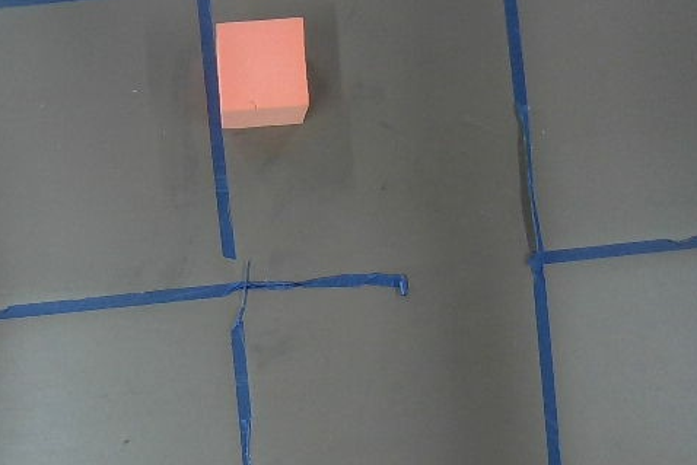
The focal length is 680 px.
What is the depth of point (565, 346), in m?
0.53
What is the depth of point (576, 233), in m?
0.53
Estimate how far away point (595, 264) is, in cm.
52.8
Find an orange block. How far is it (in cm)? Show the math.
Position in the image: (263, 53)
Opposite edges: (258, 20), (266, 125)
Apparent size = sqrt((266 - 258)^2 + (125 - 20)^2) = 105 px
Real size ≈ 7.3 cm
Distance from the camera = focal length * real size / apparent size = 680 * 7.3 / 105 = 47.3 cm
